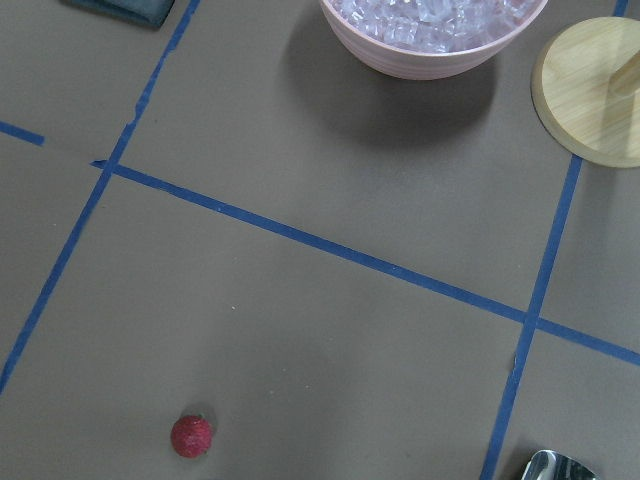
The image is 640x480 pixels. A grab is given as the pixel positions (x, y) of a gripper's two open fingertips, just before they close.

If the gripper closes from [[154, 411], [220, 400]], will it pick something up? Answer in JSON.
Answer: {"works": false, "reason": "slips"}

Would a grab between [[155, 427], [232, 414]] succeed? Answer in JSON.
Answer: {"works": true}

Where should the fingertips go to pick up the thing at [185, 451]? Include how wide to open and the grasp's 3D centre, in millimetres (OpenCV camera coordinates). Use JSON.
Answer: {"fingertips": [[177, 404], [212, 464]], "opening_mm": 55, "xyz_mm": [-102, 158, 372]}

